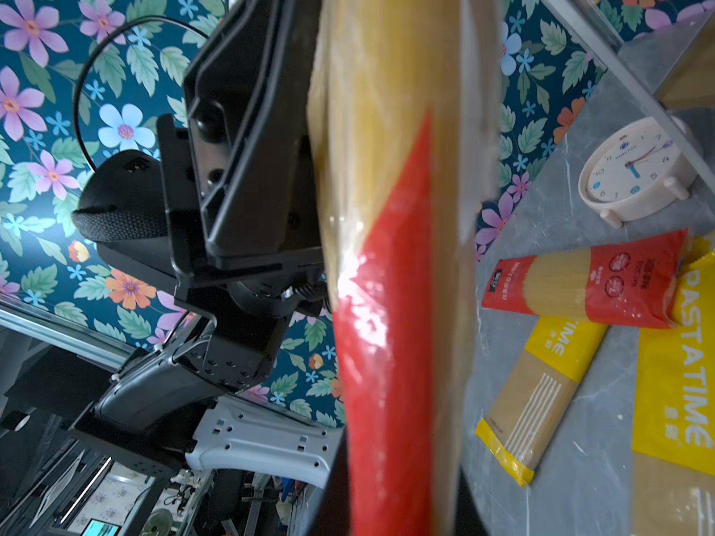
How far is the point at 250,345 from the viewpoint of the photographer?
0.223 metres

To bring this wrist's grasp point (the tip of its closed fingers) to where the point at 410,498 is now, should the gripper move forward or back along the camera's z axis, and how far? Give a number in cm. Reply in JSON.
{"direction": "back", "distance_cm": 4.3}

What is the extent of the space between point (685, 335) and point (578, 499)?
17.8cm

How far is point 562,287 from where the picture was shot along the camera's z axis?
33.6 cm

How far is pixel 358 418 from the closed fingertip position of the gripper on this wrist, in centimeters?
4.7

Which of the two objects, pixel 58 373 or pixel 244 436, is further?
pixel 58 373

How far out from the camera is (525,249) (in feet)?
1.627

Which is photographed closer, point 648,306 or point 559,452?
point 648,306

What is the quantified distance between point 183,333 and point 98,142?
516 mm

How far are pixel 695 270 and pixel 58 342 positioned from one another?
97.5 cm

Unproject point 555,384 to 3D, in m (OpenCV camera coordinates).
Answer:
(0.226, 0.125, 0.322)

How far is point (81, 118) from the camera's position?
570mm

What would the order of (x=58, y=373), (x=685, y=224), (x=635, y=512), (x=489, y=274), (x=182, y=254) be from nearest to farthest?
(x=182, y=254), (x=635, y=512), (x=685, y=224), (x=489, y=274), (x=58, y=373)

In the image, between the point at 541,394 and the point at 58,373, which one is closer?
the point at 541,394

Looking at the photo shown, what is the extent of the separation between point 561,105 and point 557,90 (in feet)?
0.096

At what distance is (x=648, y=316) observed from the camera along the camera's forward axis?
236 mm

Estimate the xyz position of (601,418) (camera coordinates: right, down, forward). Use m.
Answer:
(0.250, 0.145, 0.284)

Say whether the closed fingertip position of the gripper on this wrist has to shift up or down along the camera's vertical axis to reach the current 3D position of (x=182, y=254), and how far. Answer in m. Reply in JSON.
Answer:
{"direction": "up", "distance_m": 0.053}

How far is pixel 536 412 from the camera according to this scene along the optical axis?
1.085 ft

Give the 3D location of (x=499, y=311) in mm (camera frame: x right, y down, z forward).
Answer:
(243, 69, 489)

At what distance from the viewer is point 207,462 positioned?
1.259 ft

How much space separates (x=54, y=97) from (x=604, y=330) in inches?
34.82

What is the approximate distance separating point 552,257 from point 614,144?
177 mm

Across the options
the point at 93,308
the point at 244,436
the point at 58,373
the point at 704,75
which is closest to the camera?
the point at 704,75

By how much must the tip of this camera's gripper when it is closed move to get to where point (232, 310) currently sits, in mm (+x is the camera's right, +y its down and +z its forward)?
(-98, -20, 131)

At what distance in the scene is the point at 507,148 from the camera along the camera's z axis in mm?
613

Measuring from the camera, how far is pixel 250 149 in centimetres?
7.8
